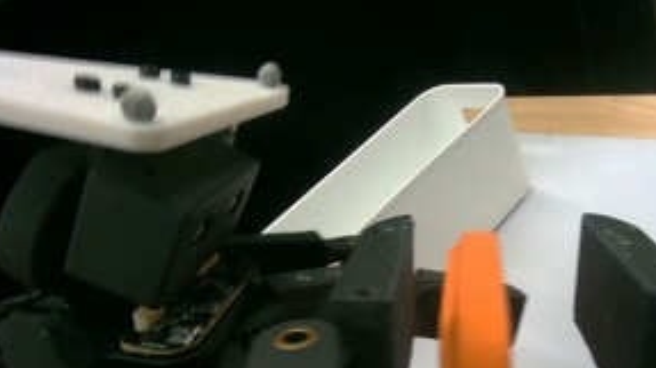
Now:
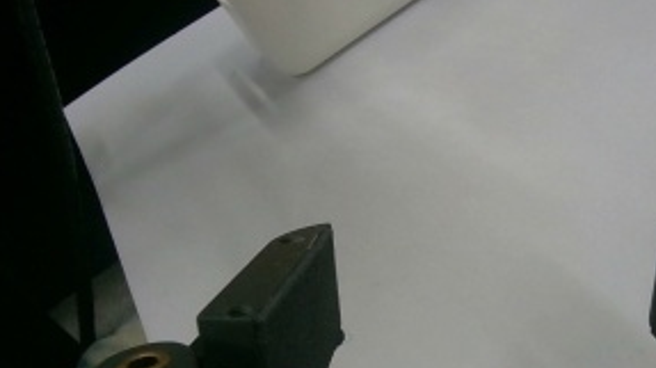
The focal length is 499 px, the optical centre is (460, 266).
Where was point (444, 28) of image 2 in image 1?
hidden
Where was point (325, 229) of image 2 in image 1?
on the gripper
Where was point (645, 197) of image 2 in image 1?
out of view
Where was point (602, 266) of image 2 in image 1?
out of view
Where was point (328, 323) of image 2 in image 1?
on the gripper
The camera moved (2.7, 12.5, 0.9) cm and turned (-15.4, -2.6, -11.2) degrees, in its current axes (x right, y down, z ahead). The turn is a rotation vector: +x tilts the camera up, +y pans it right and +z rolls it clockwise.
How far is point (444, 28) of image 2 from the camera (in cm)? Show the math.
Same point in image 1: hidden, so can't triangulate
Depth by eye: about 34.0 cm
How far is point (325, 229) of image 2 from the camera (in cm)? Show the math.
Same point in image 1: it moves with the camera, so can't triangulate
Depth by eye: about 10.0 cm
